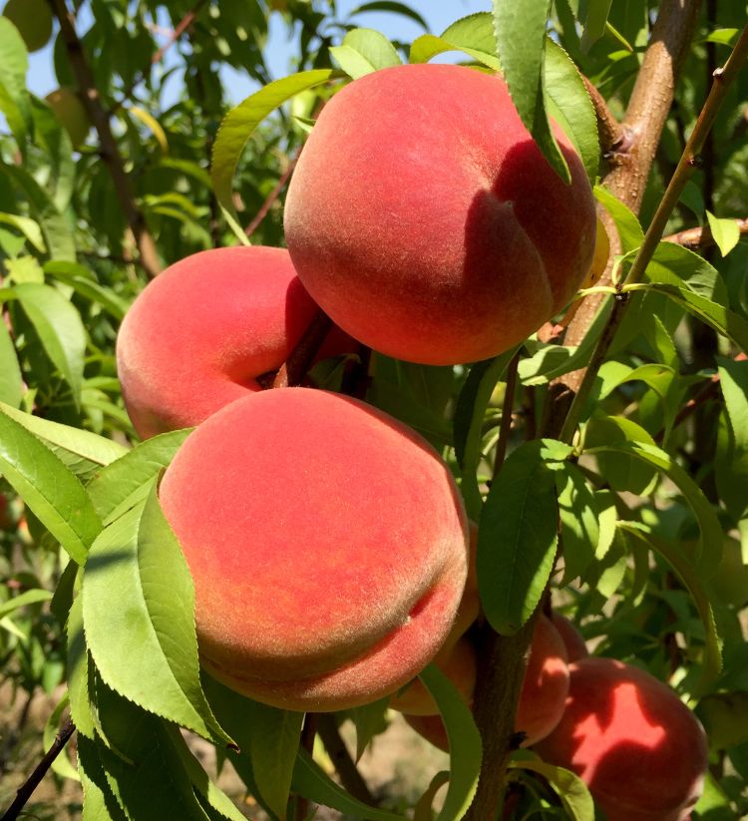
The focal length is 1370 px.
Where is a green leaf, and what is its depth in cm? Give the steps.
Location: (146, 619)
Endpoints: (120, 518), (174, 721)
Span in the image = sqrt((174 - 120)^2 + (721 - 518)^2) = 210 px
Physical span ≈ 4.8 cm
Distance from the camera = focal length * physical span / span in the image = 1370 * 4.8 / 210 = 31.3 cm
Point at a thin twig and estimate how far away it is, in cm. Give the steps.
Location: (506, 414)
Endpoints: (495, 478), (518, 349)
Span in the image = sqrt((518 - 495)^2 + (478 - 349)^2) = 131 px
Physical span ≈ 4.0 cm
Distance from the camera = focal length * physical span / span in the image = 1370 * 4.0 / 131 = 41.8 cm
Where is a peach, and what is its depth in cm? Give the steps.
Location: (315, 547)
Endpoints: (255, 394), (375, 699)
Span in the image = sqrt((375 - 255)^2 + (699 - 394)^2) = 328 px
Physical span ≈ 7.9 cm
Distance from the camera = focal length * physical span / span in the image = 1370 * 7.9 / 328 = 33.0 cm
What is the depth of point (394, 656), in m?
0.337
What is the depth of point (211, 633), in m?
0.326
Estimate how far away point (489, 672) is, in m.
0.423
